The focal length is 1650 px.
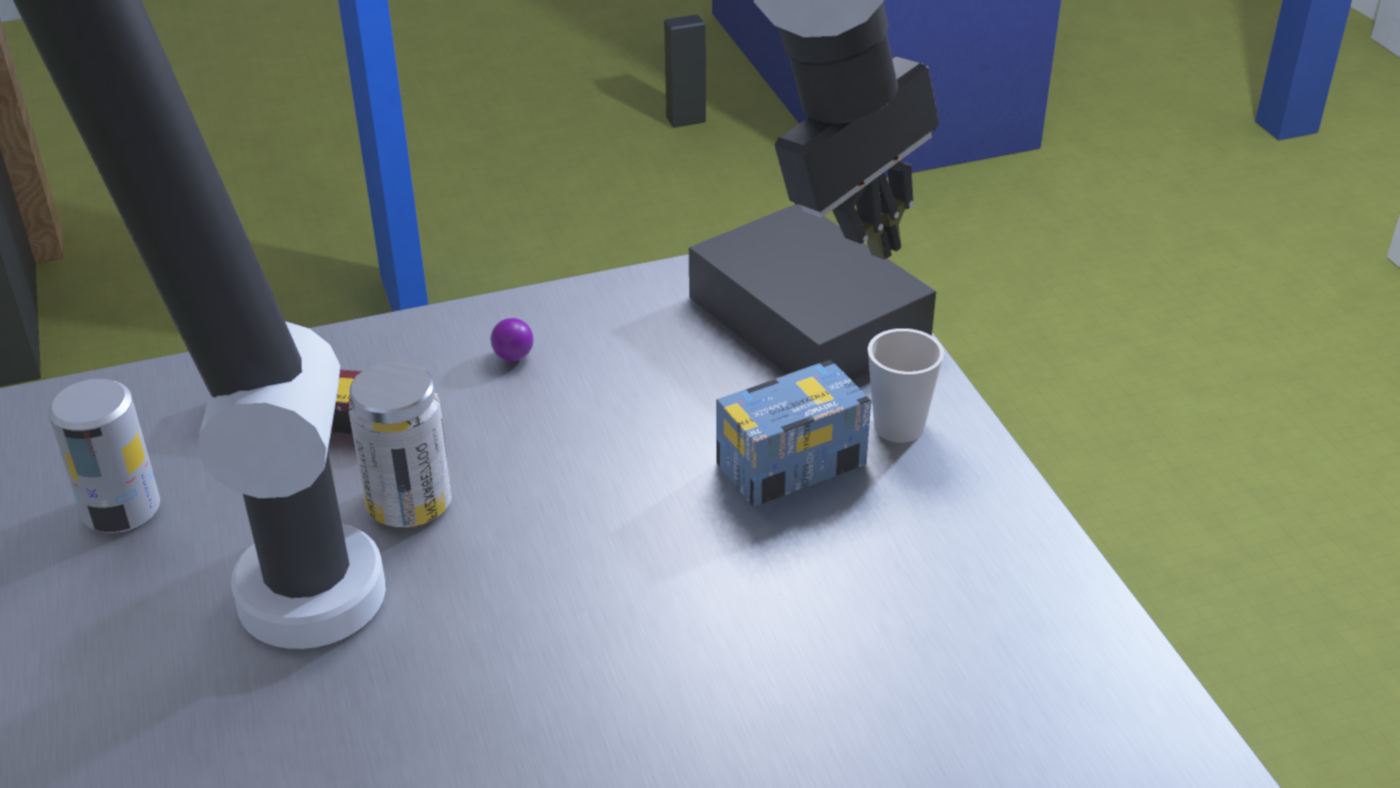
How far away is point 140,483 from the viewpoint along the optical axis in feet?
4.58

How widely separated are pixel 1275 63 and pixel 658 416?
2.51m

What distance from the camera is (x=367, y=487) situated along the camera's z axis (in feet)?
4.57

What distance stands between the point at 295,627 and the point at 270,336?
0.833 feet

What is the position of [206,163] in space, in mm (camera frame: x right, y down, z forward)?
(-325, -152, 1088)

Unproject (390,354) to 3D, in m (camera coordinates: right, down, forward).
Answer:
(-0.301, -0.038, 1.607)

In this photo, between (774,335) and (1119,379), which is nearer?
(774,335)

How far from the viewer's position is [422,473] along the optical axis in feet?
4.52

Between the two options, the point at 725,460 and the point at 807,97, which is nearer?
the point at 807,97

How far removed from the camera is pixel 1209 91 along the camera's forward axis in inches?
149.16

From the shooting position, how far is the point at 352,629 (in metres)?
1.31

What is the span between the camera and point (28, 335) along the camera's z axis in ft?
9.60

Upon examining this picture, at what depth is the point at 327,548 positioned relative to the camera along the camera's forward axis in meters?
1.28

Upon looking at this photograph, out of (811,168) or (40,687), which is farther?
(40,687)

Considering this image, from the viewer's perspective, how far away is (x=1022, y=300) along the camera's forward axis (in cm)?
314.4

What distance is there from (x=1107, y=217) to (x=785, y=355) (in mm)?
1983

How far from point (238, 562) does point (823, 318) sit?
57.0 centimetres

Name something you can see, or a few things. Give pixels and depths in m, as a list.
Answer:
- can [104, 455]: 1.355 m
